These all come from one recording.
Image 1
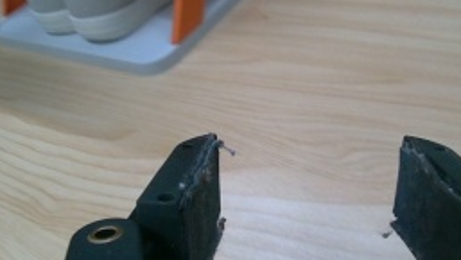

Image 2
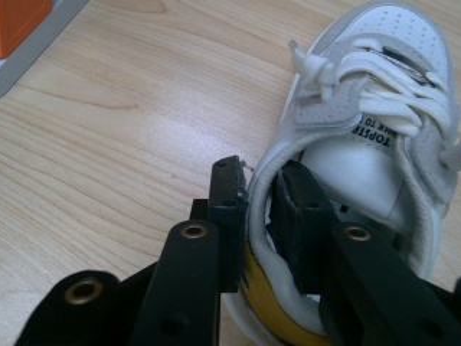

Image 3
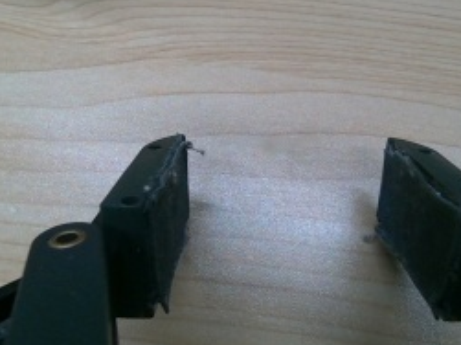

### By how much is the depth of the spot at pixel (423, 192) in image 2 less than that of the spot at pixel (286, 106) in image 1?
18.1 centimetres

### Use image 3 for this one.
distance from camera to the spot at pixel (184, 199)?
roughly 9.8 centimetres

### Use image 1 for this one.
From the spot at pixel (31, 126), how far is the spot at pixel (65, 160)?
roughly 5.9 centimetres

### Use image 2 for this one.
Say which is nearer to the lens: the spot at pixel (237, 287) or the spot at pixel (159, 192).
the spot at pixel (237, 287)

